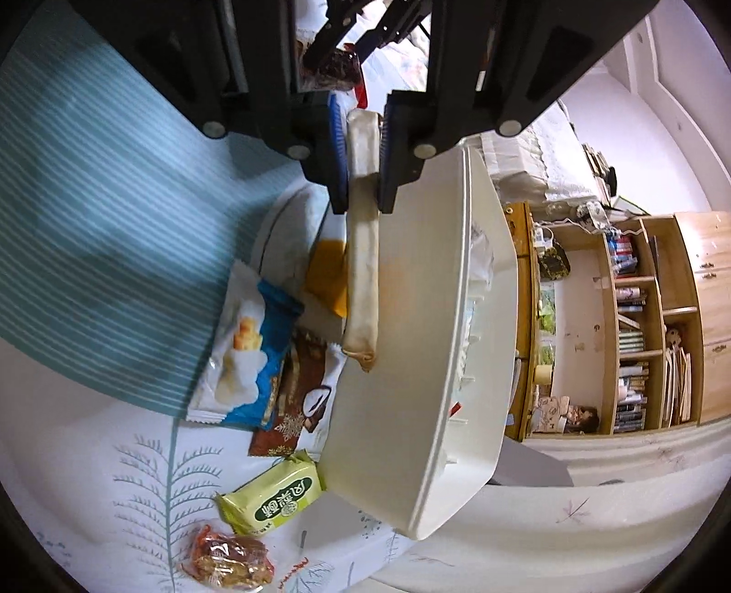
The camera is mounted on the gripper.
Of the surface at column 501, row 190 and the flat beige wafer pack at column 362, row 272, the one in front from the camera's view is the flat beige wafer pack at column 362, row 272.
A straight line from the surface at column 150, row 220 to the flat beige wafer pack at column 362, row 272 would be 10.2cm long.
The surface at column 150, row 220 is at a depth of 10.0cm.
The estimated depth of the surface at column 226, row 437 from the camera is 11.8cm.
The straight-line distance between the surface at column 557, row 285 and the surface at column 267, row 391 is 186.1cm.
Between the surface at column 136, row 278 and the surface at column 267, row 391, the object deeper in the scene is the surface at column 267, row 391.
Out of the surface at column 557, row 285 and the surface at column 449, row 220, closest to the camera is the surface at column 449, row 220.
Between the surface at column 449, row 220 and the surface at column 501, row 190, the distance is 150.2cm.
